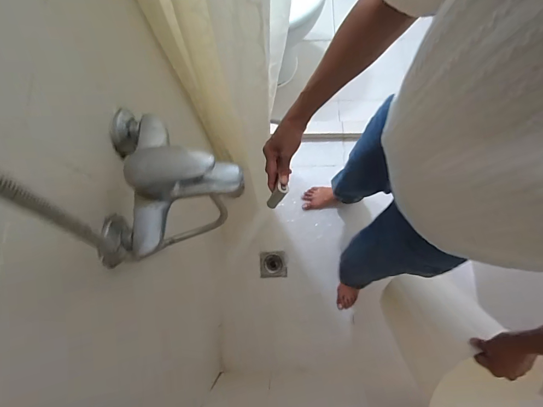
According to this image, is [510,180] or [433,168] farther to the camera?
[433,168]

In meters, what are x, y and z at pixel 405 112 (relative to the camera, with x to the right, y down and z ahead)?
(0.148, -0.101, 0.346)

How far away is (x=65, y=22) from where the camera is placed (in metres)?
0.47

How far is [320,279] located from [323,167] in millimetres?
441

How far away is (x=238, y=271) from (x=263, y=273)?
9.8 cm

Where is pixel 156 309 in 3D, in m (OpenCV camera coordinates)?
(-0.374, 0.345, 1.068)

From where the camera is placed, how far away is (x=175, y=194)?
1.350 ft

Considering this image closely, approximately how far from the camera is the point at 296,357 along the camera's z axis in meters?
1.11

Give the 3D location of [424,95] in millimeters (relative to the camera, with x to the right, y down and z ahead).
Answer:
(146, -103, 299)

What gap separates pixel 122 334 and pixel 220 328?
0.30m

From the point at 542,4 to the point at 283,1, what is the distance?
35.1 cm

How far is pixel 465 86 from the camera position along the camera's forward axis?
0.25 metres

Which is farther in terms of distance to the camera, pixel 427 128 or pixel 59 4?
pixel 59 4

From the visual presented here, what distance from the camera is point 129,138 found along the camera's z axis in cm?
43.5

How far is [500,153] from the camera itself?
0.24m

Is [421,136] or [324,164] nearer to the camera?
[421,136]

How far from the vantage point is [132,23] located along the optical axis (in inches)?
20.47

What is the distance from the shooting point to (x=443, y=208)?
0.36 m

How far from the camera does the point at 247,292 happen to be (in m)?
1.19

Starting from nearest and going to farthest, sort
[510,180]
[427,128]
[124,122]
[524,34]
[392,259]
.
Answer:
[524,34], [510,180], [427,128], [124,122], [392,259]

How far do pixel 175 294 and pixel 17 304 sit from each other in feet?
1.37

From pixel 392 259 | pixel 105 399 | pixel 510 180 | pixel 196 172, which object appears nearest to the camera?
pixel 510 180

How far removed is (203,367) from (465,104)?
1049 millimetres
